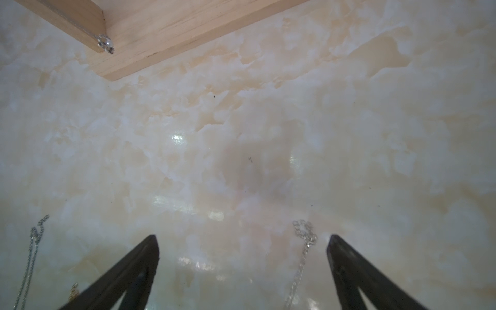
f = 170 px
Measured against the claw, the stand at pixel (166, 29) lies left.
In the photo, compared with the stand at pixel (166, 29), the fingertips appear lower.
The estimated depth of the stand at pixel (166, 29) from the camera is 15.9 centimetres.
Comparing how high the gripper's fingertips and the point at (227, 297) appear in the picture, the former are higher.
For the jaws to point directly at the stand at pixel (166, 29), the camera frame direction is up.
